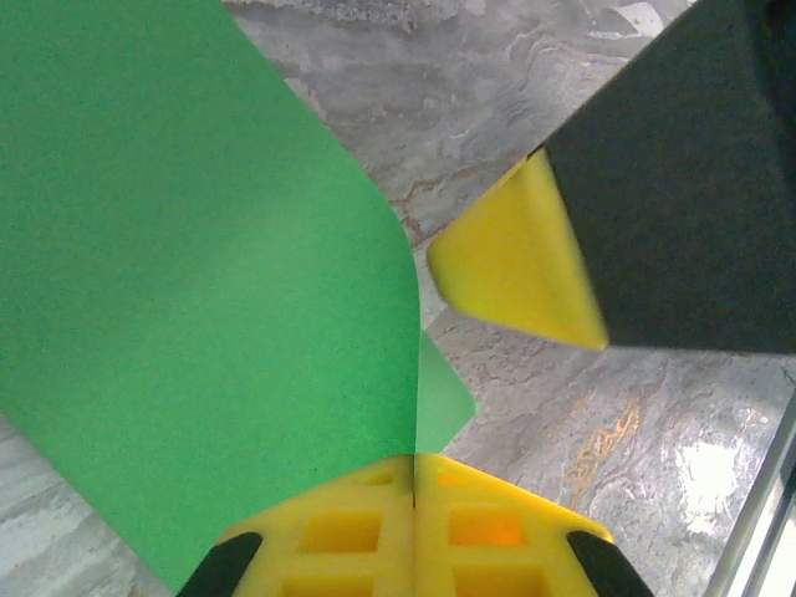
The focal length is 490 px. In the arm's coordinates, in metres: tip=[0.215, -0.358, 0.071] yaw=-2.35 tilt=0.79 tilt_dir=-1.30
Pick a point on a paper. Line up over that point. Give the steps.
Paper: at (212, 320)
Where the gripper would land: (327, 458)
Error right in the image ≈ -0.034 m
Error up in the image ≈ 0.037 m
Image right, in the arm's axes = (cos(yaw), sin(yaw)) = (cos(-2.35), sin(-2.35)) = (-0.703, -0.711)
Image up, in the arm's axes = (-sin(yaw), cos(yaw)) = (0.711, -0.703)
Move = error right * image right + error up * image up = -0.034 * (-0.703, -0.711) + 0.037 * (0.711, -0.703) = (0.050, -0.002) m
New position = tip + move = (0.215, -0.358) + (0.050, -0.002) = (0.265, -0.360) m
Distance to move = sqrt(0.050^2 + (-0.002)^2) = 0.050 m
Lined up to begin with (within 0.02 m)? 0.050 >= 0.02, so no
